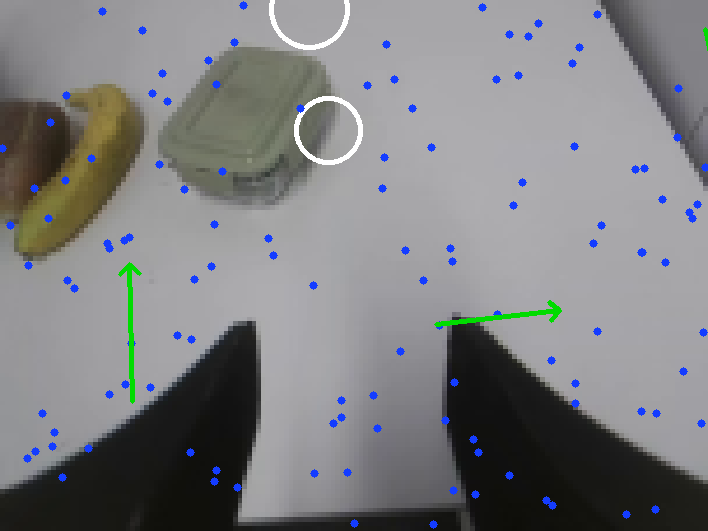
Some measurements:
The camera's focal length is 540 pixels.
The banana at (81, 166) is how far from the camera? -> 42.8 cm.
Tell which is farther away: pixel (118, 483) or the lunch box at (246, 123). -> The lunch box at (246, 123).
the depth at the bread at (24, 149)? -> 42.3 cm.
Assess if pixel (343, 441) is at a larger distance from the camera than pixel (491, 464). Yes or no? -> Yes.
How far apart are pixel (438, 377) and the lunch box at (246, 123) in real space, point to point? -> 23.3 cm.
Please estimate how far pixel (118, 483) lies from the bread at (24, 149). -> 43.6 cm.
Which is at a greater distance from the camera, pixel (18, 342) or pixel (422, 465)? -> Pixel (18, 342).
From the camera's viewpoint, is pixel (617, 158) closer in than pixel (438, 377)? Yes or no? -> No.
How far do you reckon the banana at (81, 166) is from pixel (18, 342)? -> 13.9 cm.
